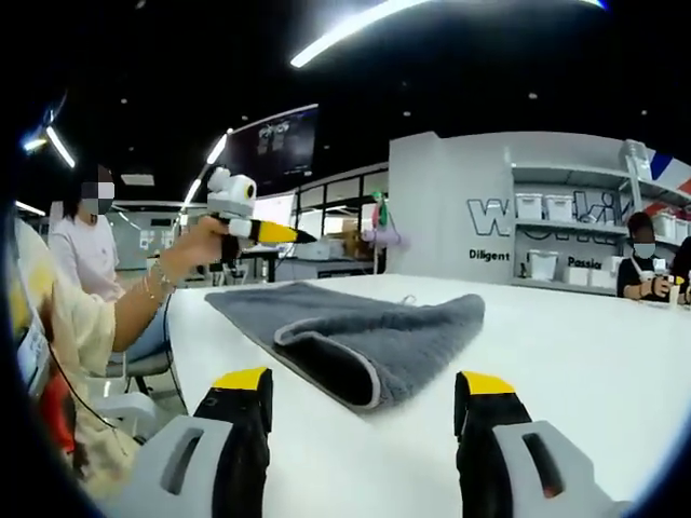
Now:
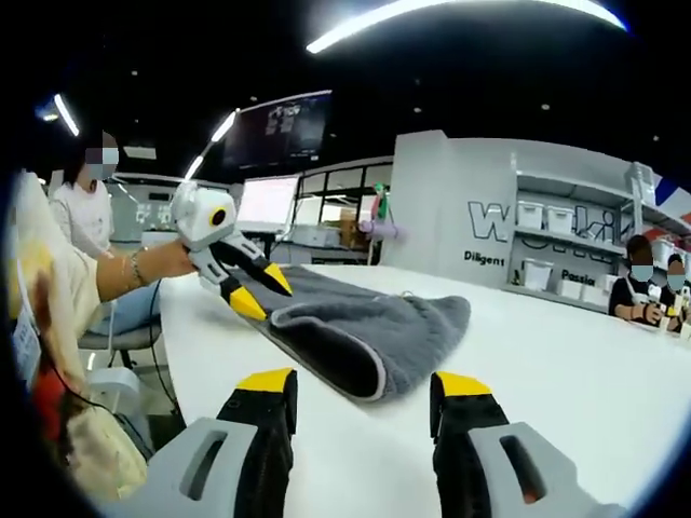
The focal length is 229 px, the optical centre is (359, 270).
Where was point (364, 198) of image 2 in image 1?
[364, 206]
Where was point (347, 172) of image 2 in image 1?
[344, 182]
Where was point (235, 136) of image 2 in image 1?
[229, 157]
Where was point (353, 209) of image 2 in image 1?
[355, 219]
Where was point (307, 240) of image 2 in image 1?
[311, 254]
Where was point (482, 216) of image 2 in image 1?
[482, 213]
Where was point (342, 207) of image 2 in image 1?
[344, 218]
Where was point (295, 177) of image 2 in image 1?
[291, 193]
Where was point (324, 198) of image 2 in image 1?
[324, 210]
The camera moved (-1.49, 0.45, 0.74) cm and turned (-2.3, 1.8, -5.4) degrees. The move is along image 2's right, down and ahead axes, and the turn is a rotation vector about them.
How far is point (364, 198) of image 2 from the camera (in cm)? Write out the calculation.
Same point in image 1: (364, 206)
Lens distortion: small
Corrected for the turn = (364, 206) rotated by (2.3, -1.8, 5.4) degrees = (363, 196)
Shift in y = 196 - 198 = -2 px, too small to triangulate
Depth by eye ≈ 425.5 cm
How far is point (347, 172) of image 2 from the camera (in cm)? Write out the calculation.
Same point in image 1: (344, 182)
Lens distortion: too large to triangulate
Depth by eye ≈ 456.3 cm
